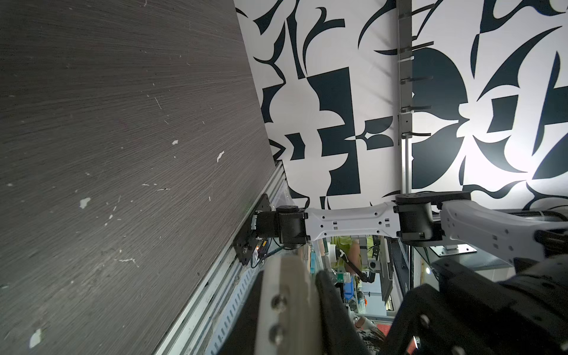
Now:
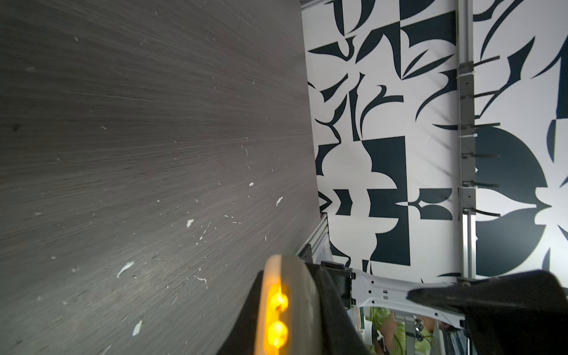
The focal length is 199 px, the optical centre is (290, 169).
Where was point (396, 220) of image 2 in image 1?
[346, 155]
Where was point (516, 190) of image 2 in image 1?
[444, 109]
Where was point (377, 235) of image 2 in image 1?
[331, 172]
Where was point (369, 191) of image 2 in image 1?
[319, 131]
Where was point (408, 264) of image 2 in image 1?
[359, 192]
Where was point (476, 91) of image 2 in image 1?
[413, 7]
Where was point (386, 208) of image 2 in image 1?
[336, 145]
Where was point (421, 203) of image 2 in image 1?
[366, 135]
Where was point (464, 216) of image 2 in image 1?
[403, 140]
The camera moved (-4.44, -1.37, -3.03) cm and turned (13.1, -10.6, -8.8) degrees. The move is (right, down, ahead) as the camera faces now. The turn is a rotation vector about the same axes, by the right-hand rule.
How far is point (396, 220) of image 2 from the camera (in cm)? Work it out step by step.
Match in image 1: (346, 155)
Lens distortion: small
Corrected for the turn = (346, 155) rotated by (-13.1, 10.6, 8.8) degrees = (388, 214)
Disparity in x = 388 - 396 = -8 px, too small to triangulate
Depth by eye ~ 68.8 cm
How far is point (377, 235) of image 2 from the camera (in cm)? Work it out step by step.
Match in image 1: (331, 172)
Lens distortion: small
Corrected for the turn = (331, 172) rotated by (-13.1, 10.6, 8.8) degrees = (369, 230)
Disparity in x = 369 - 377 = -8 px, too small to triangulate
Depth by eye ~ 72.2 cm
